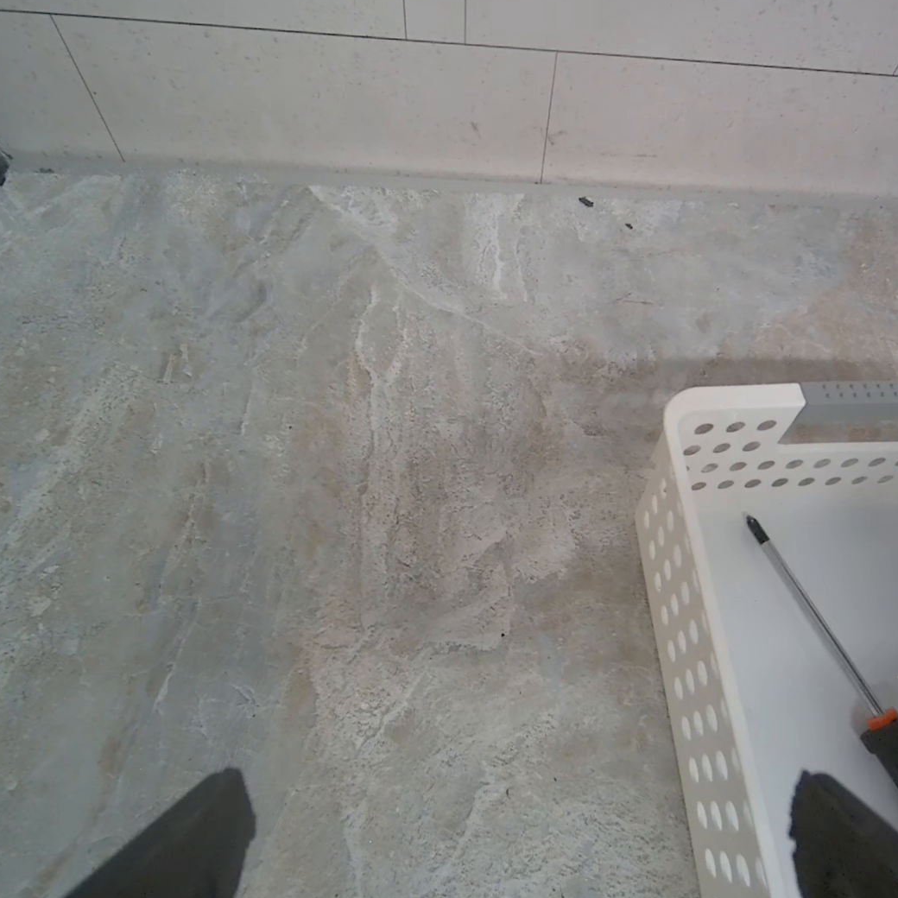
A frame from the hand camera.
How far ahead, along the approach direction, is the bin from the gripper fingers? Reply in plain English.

15 centimeters more.

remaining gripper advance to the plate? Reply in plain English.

I don't see any plate in this image.

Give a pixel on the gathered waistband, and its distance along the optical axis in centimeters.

I can't see the gathered waistband here.

